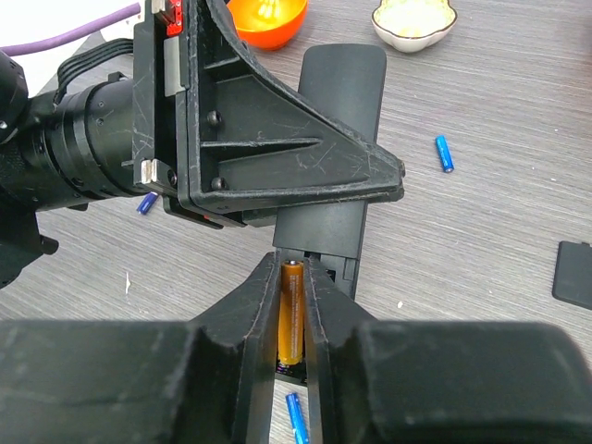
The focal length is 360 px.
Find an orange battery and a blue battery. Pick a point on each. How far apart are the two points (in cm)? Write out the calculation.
Orange battery: pixel (290, 327), depth ≈ 13.2 cm
Blue battery: pixel (440, 141), depth ≈ 39.0 cm
Offset in the image plane ≈ 20.1 cm
Depth offset = 39.0 - 13.2 = 25.8 cm
Total distance = √(offset in the image plane² + depth offset²) = √(20.1² + 25.8²) = 32.7 cm
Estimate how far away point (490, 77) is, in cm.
42.8
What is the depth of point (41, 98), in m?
0.171
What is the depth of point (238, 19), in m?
0.483
